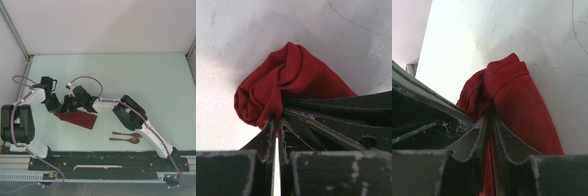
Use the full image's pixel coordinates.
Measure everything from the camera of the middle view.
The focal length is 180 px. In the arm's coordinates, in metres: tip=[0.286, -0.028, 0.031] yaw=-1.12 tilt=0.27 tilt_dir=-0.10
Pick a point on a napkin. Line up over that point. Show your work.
Napkin: at (286, 83)
Where the gripper would land: (274, 102)
Gap right in the image ≈ 0.007 m
Gap up in the image ≈ 0.033 m
Image right, in the arm's axes = (cos(yaw), sin(yaw)) = (cos(-1.12), sin(-1.12)) = (0.436, -0.900)
Image up, in the arm's axes = (-sin(yaw), cos(yaw)) = (0.900, 0.436)
Move = gap right × image right + gap up × image up = 0.007 × (0.436, -0.900) + 0.033 × (0.900, 0.436) = (0.033, 0.008) m
Target = tip + move = (0.286, -0.028) + (0.033, 0.008) = (0.319, -0.020) m
Distance to move = √(0.033² + 0.008²) = 0.034 m
Lined up to begin with (within 0.02 m)? 0.034 ≥ 0.02, so no
